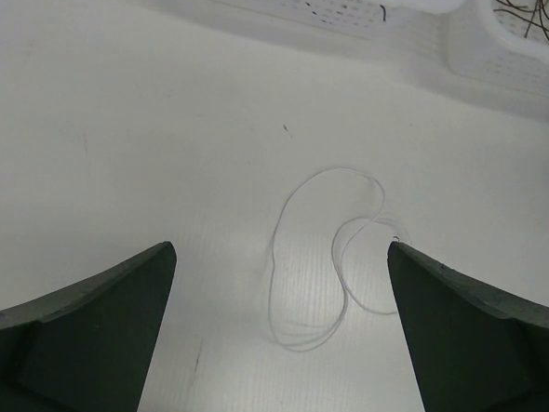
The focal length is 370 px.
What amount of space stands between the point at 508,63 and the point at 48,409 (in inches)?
16.06

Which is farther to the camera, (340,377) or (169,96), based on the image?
(169,96)

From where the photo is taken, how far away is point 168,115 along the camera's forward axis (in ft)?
1.128

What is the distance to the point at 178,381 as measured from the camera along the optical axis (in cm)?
30.3

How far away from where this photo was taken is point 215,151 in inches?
13.53

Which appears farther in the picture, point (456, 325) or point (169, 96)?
point (169, 96)

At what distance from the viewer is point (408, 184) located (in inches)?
14.37

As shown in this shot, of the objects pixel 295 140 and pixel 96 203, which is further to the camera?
pixel 295 140

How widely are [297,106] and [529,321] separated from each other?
320mm

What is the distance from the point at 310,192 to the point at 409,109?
0.145 metres

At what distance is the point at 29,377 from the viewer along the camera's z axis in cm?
6.7

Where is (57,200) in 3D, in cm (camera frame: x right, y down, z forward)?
(-18.7, -0.5, 31.7)

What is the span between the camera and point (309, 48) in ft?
1.239

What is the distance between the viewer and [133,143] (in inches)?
13.17

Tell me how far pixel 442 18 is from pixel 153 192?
0.367 m

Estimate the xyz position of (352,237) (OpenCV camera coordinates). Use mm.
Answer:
(74, 30, 346)

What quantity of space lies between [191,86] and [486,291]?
324mm

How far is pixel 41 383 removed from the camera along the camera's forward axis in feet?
0.230

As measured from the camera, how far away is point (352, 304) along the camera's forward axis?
13.17 inches

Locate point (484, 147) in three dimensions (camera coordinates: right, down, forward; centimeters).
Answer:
(22.7, -6.3, 38.6)

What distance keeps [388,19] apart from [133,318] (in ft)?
1.064

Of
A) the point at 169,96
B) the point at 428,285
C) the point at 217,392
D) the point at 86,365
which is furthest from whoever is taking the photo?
the point at 169,96

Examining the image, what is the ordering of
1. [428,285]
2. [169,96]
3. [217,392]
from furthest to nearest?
1. [169,96]
2. [217,392]
3. [428,285]
